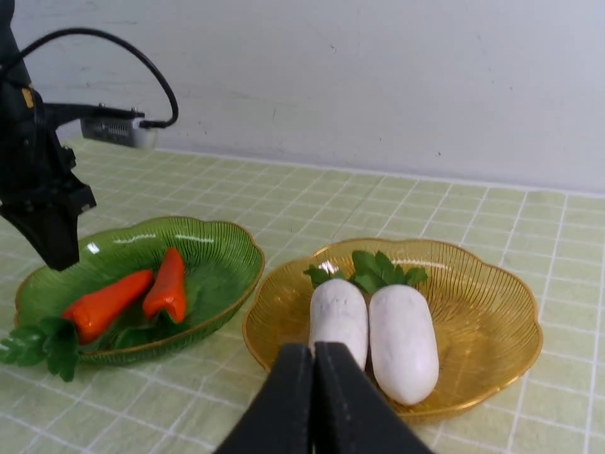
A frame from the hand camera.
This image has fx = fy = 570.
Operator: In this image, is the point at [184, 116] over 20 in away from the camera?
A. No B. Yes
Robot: B. Yes
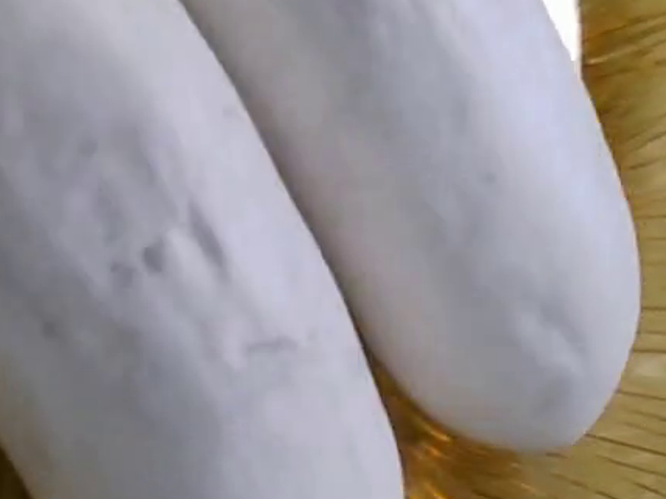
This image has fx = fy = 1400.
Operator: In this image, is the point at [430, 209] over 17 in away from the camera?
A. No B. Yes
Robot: A. No
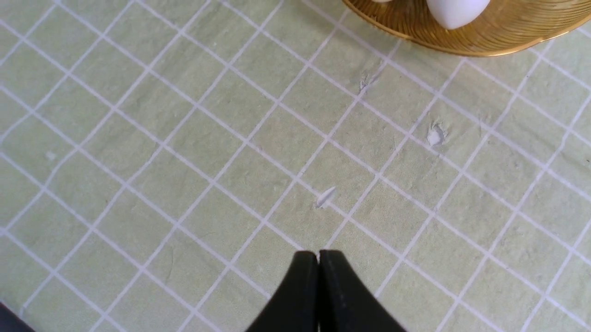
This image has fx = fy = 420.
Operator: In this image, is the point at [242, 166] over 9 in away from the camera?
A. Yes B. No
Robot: A. Yes
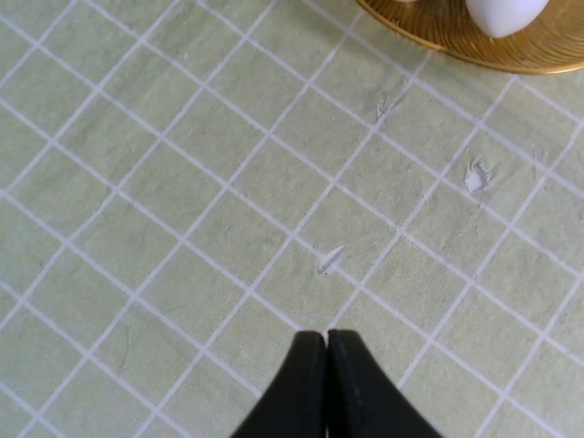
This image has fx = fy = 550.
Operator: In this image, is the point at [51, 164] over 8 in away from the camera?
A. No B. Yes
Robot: B. Yes
